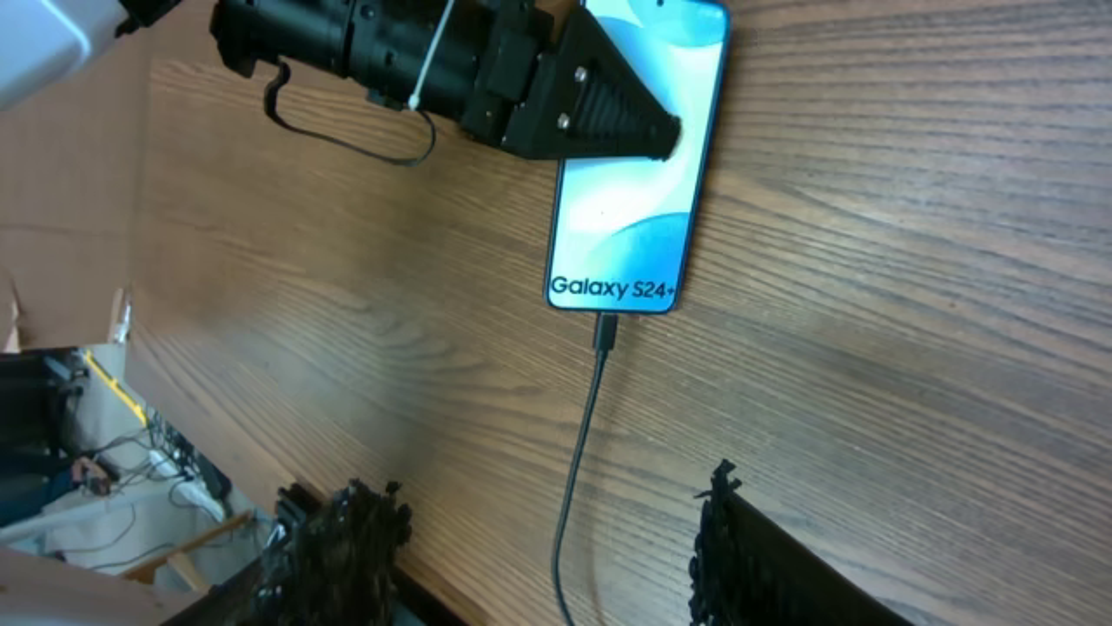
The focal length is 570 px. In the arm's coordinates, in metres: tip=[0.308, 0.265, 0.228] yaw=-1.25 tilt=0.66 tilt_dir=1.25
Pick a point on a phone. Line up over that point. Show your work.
Phone: pixel (628, 199)
Spot straight below the gripper: (791, 356)
Error right in the picture ≈ -0.078 m
Error up in the picture ≈ 0.083 m
Picture right, in the arm's axes = (cos(yaw), sin(yaw)) = (cos(-1.25), sin(-1.25)) = (0.315, -0.949)
Picture up, in the arm's axes = (-sin(yaw), cos(yaw)) = (0.949, 0.315)
Move = error right × picture right + error up × picture up = -0.078 × (0.315, -0.949) + 0.083 × (0.949, 0.315) = (0.054, 0.100) m
Target = tip + move = (0.308, 0.265) + (0.054, 0.100) = (0.362, 0.365) m
Distance to move = √(0.054² + 0.100²) = 0.114 m
Lined up before moving (within 0.02 m)? 0.114 ≥ 0.02, so no
